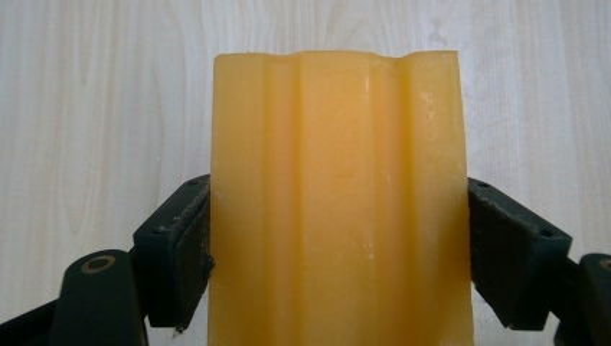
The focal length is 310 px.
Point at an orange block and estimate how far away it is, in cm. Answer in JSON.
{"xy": [339, 201], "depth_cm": 7.9}
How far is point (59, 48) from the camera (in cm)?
21.2
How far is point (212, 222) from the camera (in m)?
0.081
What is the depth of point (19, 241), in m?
0.198
